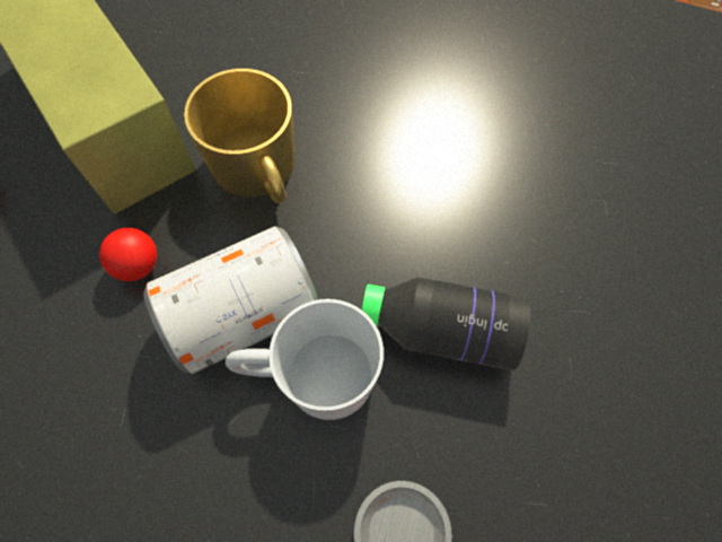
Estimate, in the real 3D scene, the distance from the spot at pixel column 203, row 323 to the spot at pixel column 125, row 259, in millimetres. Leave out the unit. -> 101
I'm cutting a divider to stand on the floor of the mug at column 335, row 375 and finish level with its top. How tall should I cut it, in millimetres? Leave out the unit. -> 64
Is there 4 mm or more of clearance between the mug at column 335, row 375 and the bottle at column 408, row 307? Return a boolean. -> true
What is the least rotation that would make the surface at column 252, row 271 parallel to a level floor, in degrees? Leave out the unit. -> 5
